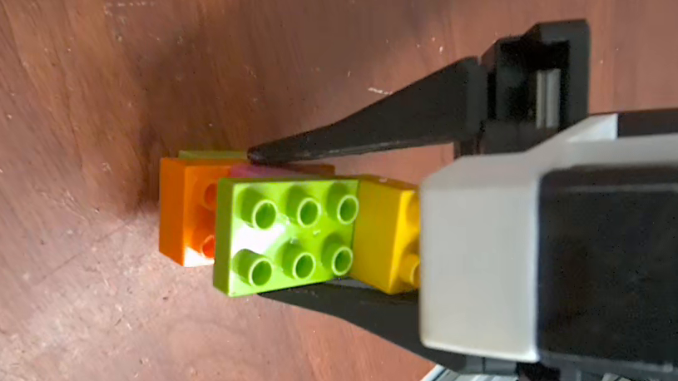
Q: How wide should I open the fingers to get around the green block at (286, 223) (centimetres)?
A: 3.2 centimetres
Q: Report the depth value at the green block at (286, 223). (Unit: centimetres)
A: 17.4 centimetres
